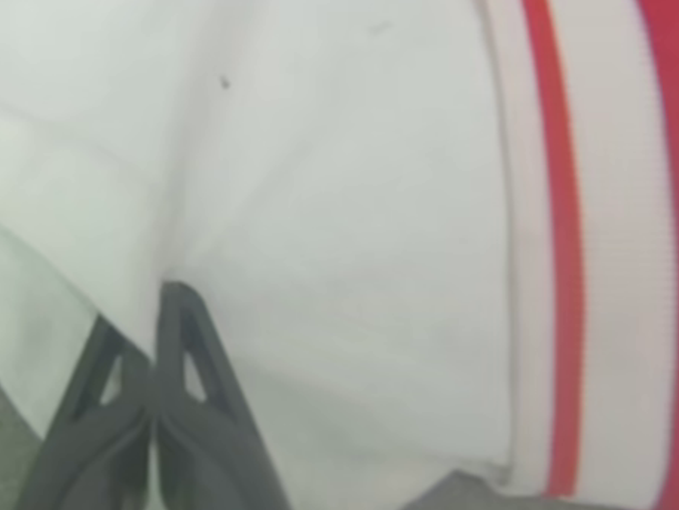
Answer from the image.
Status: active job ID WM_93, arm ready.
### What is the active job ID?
WM_93

### camera to the point at x=184, y=82 distance pls
Tell me briefly.
118 millimetres, roughly.

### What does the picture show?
A dark gripper is at a piece of white fabric with a red-and-white striped band, seen close up.

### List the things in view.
White fabric, a red-and-white striped band, dark gripper fingers, a grey surface

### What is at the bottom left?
It is a pair of dark gripper fingers.

